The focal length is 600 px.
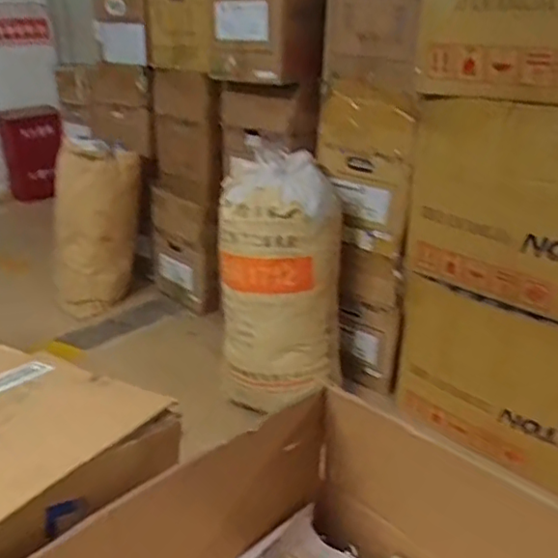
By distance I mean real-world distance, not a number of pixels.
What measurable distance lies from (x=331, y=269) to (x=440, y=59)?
0.673m

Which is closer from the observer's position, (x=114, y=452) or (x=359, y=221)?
(x=114, y=452)

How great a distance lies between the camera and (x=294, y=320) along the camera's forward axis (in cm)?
177.9

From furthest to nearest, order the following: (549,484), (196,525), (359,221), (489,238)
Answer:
(359,221) > (549,484) > (489,238) > (196,525)

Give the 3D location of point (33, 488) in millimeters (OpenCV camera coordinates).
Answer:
(-256, 218, 624)

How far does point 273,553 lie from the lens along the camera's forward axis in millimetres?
755

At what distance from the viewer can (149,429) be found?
0.788 meters

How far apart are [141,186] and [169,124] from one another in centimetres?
36.0

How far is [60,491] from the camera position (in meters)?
0.674

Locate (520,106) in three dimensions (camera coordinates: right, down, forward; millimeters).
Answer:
(581, -414, 1441)

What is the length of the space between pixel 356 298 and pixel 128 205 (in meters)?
1.219

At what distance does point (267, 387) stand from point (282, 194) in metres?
0.580

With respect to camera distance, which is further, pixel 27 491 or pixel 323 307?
pixel 323 307

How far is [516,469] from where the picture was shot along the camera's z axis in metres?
1.740

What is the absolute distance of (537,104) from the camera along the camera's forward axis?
1.385m

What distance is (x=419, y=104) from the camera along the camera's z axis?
66.13 inches

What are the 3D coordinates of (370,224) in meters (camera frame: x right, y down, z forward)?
(0.294, -0.176, 1.932)

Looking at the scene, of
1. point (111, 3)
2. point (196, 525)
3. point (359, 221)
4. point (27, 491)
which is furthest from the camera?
point (111, 3)

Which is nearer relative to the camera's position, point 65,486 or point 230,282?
point 65,486

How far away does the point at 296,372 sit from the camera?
1.801m

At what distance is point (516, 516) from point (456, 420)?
3.727 feet

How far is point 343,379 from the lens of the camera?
2.154m

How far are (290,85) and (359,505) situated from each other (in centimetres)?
149.9
